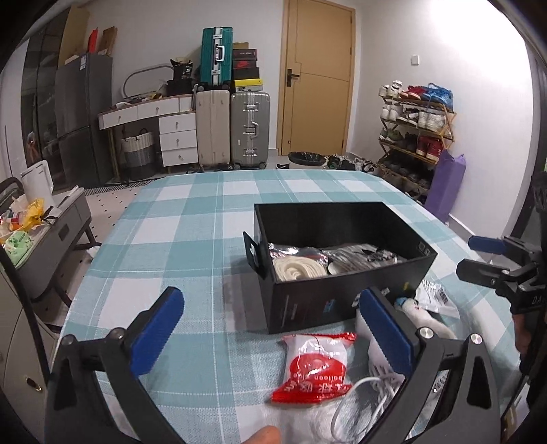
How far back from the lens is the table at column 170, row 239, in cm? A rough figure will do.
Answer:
Along the camera's viewing axis, the table at column 170, row 239 is 30 cm out.
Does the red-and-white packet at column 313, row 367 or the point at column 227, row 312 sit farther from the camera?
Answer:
As for the red-and-white packet at column 313, row 367 and the point at column 227, row 312, the farther away is the point at column 227, row 312.
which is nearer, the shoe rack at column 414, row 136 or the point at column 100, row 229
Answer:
Between the shoe rack at column 414, row 136 and the point at column 100, row 229, the lens is nearest to the point at column 100, row 229.
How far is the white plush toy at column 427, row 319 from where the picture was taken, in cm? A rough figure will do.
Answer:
The white plush toy at column 427, row 319 appears at a camera distance of 15 cm.
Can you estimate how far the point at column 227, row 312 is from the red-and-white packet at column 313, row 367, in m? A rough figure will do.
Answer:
The estimated distance from the point at column 227, row 312 to the red-and-white packet at column 313, row 367 is 0.11 m.
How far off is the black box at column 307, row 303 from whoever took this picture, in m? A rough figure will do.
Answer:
The range from the camera to the black box at column 307, row 303 is 0.17 m.
